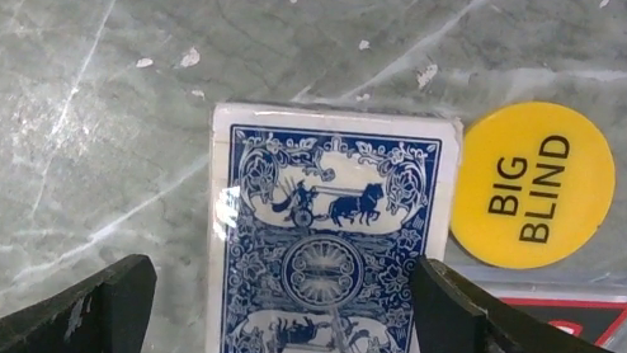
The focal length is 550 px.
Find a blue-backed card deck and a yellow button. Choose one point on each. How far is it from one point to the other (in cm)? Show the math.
Blue-backed card deck: at (331, 182), depth ~ 14.6 cm
Yellow button: at (533, 194), depth ~ 16.0 cm
Gap across the image ~ 6.0 cm
Depth gap = 16.0 - 14.6 = 1.4 cm
Straight-line distance = sqrt(gap across the image**2 + depth gap**2) = sqrt(6.0**2 + 1.4**2) = 6.2 cm
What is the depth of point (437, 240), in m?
0.15
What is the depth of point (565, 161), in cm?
15.7
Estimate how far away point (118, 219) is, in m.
0.17
